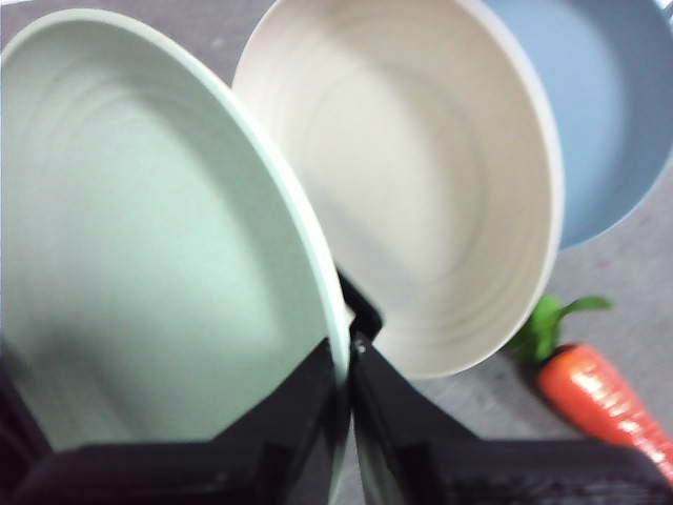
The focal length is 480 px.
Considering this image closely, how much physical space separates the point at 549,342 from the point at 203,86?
0.269 meters

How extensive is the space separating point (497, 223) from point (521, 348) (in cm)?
15.3

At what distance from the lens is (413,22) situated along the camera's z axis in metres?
0.196

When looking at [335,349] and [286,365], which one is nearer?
[335,349]

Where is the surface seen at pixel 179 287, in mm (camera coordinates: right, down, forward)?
(-57, 12, 164)

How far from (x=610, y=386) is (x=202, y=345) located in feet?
0.867

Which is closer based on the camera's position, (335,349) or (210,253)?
(335,349)

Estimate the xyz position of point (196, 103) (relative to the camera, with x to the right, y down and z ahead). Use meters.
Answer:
(-0.041, -0.041, 0.132)

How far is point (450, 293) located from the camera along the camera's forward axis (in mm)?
240

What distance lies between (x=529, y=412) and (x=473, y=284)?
149mm

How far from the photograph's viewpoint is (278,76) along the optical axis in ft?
0.855

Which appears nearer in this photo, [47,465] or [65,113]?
[47,465]

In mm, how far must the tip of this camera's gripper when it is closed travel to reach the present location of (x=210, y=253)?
55

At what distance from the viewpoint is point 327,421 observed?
10.5 cm

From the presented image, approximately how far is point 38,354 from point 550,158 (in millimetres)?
220

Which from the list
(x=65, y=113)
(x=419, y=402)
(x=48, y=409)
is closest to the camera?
(x=419, y=402)

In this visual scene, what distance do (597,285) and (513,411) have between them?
0.152 meters

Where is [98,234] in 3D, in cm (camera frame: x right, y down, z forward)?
(-9.0, -0.7, 17.6)

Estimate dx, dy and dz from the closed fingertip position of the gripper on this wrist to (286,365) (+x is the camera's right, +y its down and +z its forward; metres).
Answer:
(-0.018, 0.009, 0.019)

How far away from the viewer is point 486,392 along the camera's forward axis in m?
0.325

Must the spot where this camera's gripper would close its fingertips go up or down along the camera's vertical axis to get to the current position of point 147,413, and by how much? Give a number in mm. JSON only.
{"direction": "down", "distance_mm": 36}

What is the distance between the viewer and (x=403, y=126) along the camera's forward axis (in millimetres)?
234

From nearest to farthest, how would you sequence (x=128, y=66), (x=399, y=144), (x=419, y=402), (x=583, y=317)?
(x=419, y=402) < (x=128, y=66) < (x=399, y=144) < (x=583, y=317)

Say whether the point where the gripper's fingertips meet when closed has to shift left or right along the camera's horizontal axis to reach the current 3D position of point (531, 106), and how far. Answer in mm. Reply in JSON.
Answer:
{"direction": "right", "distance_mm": 66}

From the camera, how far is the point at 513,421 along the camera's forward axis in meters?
0.317

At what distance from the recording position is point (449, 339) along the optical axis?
24.2cm

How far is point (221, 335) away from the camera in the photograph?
6.36 inches
